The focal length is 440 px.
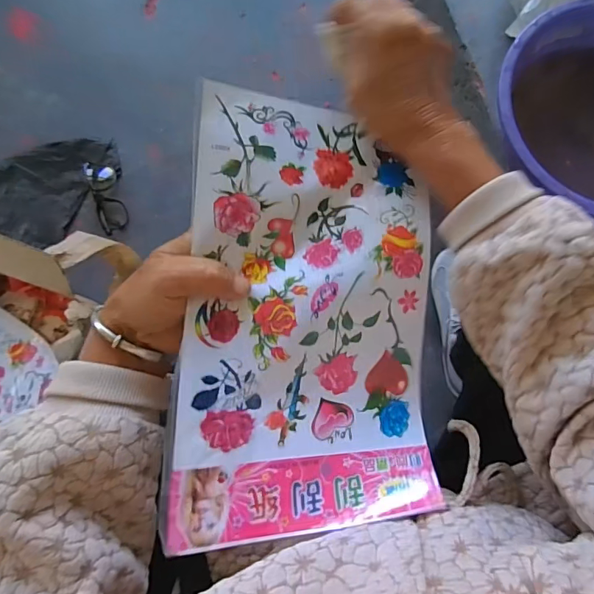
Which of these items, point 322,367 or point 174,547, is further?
point 322,367

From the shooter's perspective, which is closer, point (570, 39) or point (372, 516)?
point (372, 516)

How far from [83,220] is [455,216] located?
74.6 centimetres

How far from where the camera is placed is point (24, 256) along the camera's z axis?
56.0 cm

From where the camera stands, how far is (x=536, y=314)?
0.770 feet

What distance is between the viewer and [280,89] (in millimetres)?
818

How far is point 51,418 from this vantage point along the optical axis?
27.6 cm

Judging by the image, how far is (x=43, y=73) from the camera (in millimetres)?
850

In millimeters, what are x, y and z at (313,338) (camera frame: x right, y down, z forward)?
(13, 26, 296)

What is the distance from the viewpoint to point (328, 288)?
0.295 metres

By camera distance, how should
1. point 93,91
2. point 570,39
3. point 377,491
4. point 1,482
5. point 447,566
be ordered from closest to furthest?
point 447,566 → point 1,482 → point 377,491 → point 570,39 → point 93,91

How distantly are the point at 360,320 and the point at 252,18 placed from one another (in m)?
0.789

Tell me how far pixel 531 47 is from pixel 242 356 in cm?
52.4

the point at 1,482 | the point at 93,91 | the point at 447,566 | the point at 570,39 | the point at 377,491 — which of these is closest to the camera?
the point at 447,566

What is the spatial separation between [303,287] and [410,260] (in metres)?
0.077

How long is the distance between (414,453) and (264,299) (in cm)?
14.5

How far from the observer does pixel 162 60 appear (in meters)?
0.839

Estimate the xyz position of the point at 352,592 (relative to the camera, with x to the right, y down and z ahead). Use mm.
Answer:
(30, 145, 234)

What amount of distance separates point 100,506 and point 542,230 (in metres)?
0.304

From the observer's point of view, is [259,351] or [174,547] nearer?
[174,547]

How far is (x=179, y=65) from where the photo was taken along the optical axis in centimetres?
83.6

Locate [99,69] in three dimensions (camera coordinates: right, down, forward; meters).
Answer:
(-0.370, -0.438, 0.840)

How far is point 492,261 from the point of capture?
241mm
